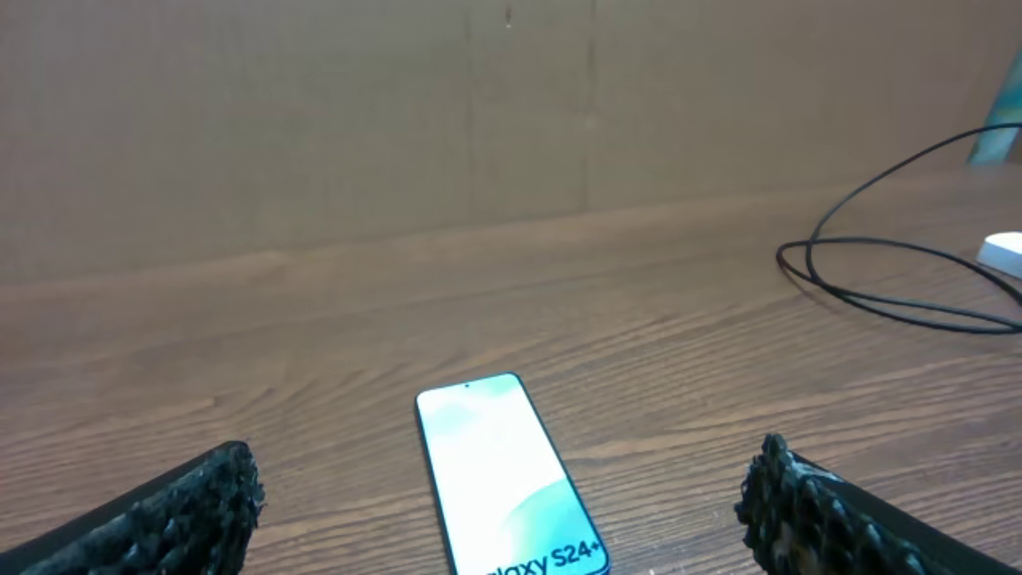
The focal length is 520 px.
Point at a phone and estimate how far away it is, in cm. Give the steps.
Position in the image: (519, 529)
Edge pixels: (437, 499), (565, 470)
Size in pixels = √((565 − 437)² + (499 − 470)²) = 131 px
Physical size ≈ 7.3 cm
Distance from the camera = focal length × physical size / size in pixels = 520 × 7.3 / 131 = 29.0 cm
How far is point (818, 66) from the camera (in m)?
0.673
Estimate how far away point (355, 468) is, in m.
0.312
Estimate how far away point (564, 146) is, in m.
0.621
